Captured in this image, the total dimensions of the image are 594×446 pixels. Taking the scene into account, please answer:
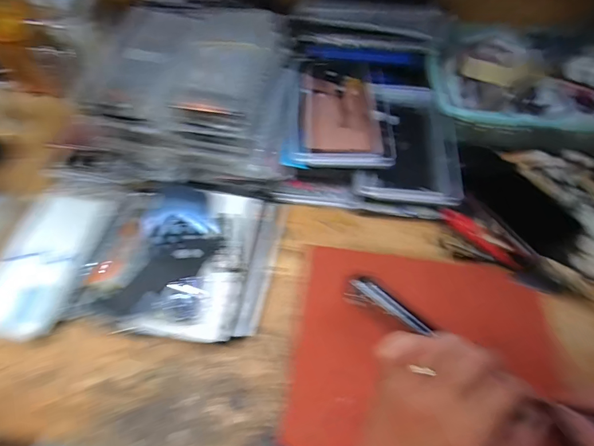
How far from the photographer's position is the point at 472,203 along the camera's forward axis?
40.4 cm

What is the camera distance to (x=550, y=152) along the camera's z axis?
430 millimetres

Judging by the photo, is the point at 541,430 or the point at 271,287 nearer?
the point at 541,430

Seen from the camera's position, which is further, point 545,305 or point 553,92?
point 553,92

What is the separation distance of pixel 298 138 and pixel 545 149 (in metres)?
0.296

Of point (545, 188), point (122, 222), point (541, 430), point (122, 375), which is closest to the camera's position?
point (541, 430)

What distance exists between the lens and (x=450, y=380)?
9.30 inches

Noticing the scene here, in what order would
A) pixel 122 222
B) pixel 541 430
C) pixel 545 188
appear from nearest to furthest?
pixel 541 430 < pixel 122 222 < pixel 545 188

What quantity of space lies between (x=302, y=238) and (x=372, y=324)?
0.126 metres

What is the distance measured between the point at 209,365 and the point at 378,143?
11.76 inches

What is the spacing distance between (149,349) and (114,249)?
0.380ft

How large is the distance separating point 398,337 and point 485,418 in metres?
0.070

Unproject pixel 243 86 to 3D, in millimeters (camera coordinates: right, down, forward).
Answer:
(-54, -137, 344)

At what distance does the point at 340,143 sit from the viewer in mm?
398

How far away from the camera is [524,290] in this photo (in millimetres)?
367

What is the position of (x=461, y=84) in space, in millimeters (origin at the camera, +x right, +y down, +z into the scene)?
(218, -185, 476)

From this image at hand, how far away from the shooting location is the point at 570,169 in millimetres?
431

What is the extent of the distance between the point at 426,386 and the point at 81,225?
0.383 m

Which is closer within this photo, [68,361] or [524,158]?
[68,361]

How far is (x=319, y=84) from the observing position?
44.9cm

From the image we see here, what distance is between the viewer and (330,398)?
1.049 ft

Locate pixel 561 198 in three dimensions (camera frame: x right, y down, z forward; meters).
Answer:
(0.315, -0.030, 0.433)

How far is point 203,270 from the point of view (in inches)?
14.11
